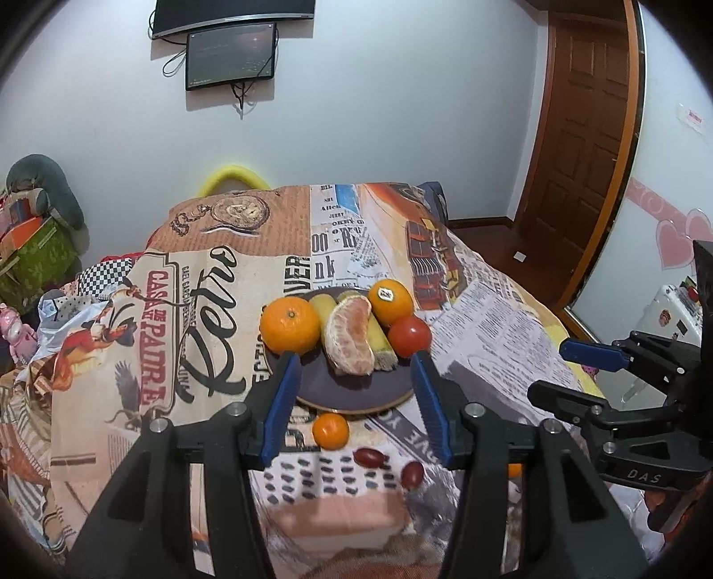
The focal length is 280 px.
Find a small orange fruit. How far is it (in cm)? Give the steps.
Location: (290, 320)
Edges: (259, 325), (320, 325)
Span in pixels = 320 - 259 = 61 px
Physical span ~ 6.5 cm
Distance from the camera = focal length * physical span / span in pixels = 280 * 6.5 / 61 = 29.8 cm
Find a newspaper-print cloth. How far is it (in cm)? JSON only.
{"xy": [174, 346], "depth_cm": 29.1}
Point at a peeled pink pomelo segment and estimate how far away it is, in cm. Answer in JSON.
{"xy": [347, 348], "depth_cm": 25.9}
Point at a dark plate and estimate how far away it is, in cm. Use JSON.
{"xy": [345, 394], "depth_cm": 27.1}
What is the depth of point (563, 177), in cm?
145.8
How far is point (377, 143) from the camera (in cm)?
133.8
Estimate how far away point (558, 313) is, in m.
1.184
